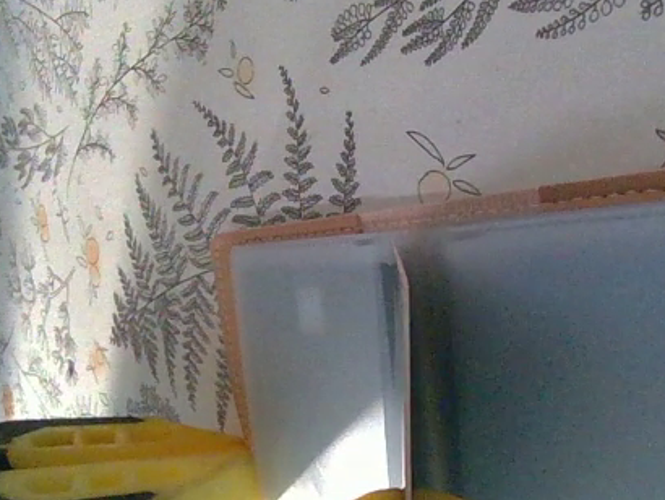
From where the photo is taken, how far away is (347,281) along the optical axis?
0.143 meters

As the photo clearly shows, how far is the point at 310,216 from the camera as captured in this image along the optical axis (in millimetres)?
159

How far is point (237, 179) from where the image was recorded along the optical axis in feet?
0.597

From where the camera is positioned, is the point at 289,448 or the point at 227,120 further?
the point at 227,120

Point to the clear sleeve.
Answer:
(641, 383)

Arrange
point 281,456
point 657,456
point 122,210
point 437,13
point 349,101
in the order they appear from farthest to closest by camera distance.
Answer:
point 122,210 → point 281,456 → point 349,101 → point 437,13 → point 657,456

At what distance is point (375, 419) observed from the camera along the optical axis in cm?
13.8

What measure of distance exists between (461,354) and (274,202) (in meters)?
0.073

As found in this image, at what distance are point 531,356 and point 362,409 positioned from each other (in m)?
0.047

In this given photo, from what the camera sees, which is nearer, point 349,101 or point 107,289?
point 349,101

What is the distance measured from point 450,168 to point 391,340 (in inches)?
1.48

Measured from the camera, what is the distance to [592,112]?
0.332ft

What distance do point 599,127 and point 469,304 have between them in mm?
39

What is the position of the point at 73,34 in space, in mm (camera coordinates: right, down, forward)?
(-100, -83, 262)

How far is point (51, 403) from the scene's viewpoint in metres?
0.323

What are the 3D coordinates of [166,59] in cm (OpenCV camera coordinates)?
(-5.1, -5.9, 20.8)

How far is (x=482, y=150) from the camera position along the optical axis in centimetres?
11.8

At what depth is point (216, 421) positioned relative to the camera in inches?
7.93
